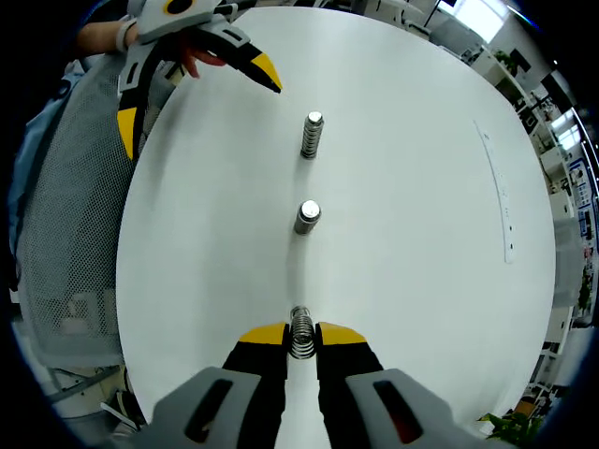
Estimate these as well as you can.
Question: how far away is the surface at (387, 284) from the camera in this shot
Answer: Approx. 18.1 cm

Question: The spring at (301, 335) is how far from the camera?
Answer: Approx. 10.7 cm

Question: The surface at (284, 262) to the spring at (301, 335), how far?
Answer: Approx. 8.1 cm

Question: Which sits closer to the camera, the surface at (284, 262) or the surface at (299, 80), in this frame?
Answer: The surface at (284, 262)

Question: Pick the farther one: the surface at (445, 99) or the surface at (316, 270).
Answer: The surface at (445, 99)

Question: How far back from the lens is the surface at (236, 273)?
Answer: Approx. 17.3 cm

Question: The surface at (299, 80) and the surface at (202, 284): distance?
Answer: Approx. 28.5 cm

